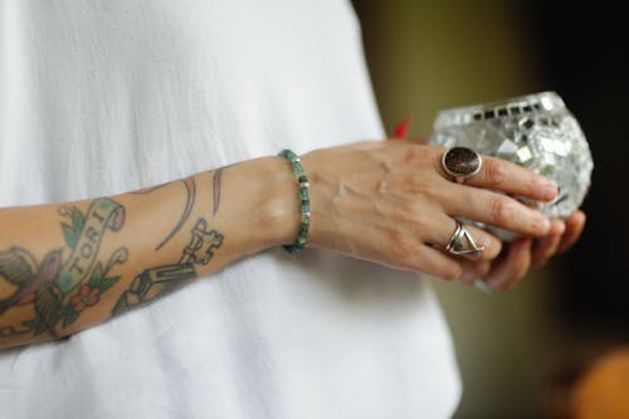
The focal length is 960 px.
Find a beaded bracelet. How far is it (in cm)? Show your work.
Location: (302, 199)
Edges: (293, 152), (301, 251)
Size in pixels = √((301 - 293)² + (251 - 152)²) = 99 px
True size ≈ 6.1 cm
Distance from the camera = focal length · true size / size in pixels = 960 · 6.1 / 99 = 59.2 cm
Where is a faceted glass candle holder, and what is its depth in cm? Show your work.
Location: (526, 142)
Edges: (442, 111), (590, 173)
Size in pixels = √((590 - 442)² + (173 - 111)²) = 160 px
True size ≈ 10.6 cm
Distance from the camera = focal length · true size / size in pixels = 960 · 10.6 / 160 = 63.6 cm
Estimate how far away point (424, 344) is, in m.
0.694
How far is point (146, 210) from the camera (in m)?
0.558
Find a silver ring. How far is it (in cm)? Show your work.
Location: (462, 162)
Edges: (442, 162), (482, 164)
Size in pixels = √((482 - 442)² + (164 - 162)²) = 40 px
True size ≈ 2.5 cm
Distance from the camera = focal length · true size / size in pixels = 960 · 2.5 / 40 = 60.0 cm
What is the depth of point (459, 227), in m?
0.606
